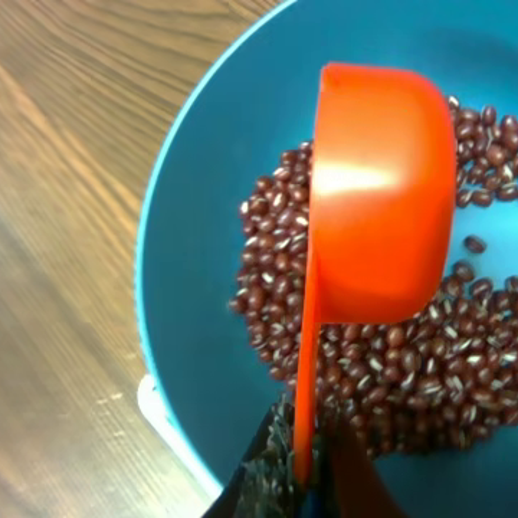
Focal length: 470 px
> Looking through the wrist camera, do I go up or down to face the scoop at 383,170 head-on?
up
> how far is the scoop at 383,170 in front of gripper along the direction its pointing
No need to be exact.
around 2 centimetres
> In this wrist-cam shot, is the scoop at 383,170 on the left or the right side of the fingers?
right
